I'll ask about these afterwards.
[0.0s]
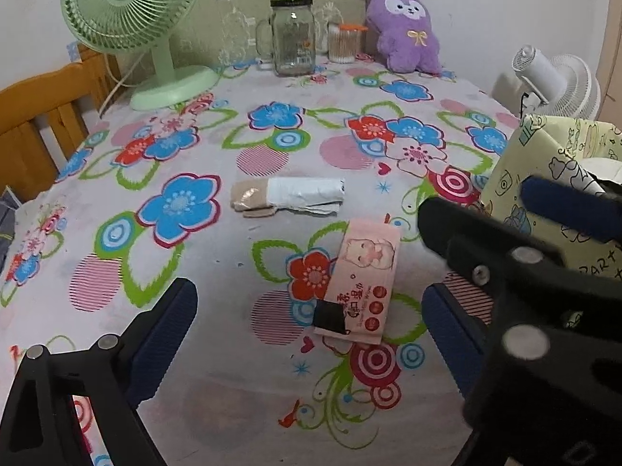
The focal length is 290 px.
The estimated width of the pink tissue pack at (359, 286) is 4.0 cm.
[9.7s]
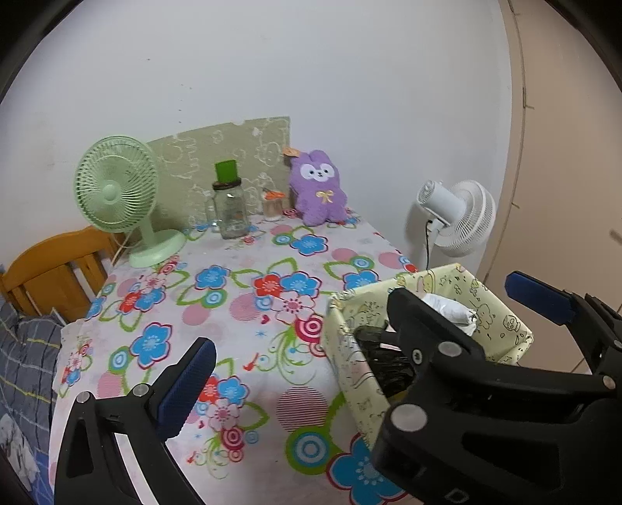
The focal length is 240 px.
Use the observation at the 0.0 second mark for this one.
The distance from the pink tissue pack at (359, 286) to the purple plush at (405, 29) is 50.0 cm.
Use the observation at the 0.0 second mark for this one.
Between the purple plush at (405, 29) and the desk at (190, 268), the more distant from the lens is the purple plush.
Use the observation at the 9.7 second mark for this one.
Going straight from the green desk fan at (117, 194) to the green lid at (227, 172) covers 25.4 cm.
